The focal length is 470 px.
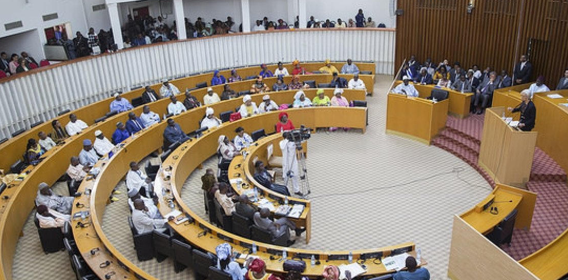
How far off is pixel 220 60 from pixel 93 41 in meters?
4.83

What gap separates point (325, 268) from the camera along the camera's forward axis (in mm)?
7078

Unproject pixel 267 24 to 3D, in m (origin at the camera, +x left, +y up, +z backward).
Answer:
(0.75, 5.20, -21.43)

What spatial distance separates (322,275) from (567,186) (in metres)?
6.30

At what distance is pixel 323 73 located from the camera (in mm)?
17448

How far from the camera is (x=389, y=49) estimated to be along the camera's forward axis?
18.9 metres

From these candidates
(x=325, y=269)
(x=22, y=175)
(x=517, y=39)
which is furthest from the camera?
(x=517, y=39)

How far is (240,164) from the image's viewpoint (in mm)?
10930

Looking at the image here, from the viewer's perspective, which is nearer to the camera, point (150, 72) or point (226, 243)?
point (226, 243)

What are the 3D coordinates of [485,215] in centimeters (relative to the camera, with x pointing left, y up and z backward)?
(-354, -133, -828)

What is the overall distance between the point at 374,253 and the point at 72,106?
38.6 ft

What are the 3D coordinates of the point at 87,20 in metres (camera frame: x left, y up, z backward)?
(8.00, 4.85, -19.52)

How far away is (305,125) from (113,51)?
739 centimetres

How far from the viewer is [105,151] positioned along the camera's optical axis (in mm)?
12372

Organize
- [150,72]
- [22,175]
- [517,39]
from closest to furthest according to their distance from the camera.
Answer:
1. [22,175]
2. [517,39]
3. [150,72]

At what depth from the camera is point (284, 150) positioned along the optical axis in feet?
35.0

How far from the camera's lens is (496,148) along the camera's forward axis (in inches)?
413

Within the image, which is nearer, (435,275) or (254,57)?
(435,275)

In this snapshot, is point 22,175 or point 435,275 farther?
point 22,175

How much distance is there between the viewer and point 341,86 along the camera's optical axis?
16230mm

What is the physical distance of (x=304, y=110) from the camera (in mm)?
14021

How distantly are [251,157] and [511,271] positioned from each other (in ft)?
20.6

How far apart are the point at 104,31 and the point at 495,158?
15992mm
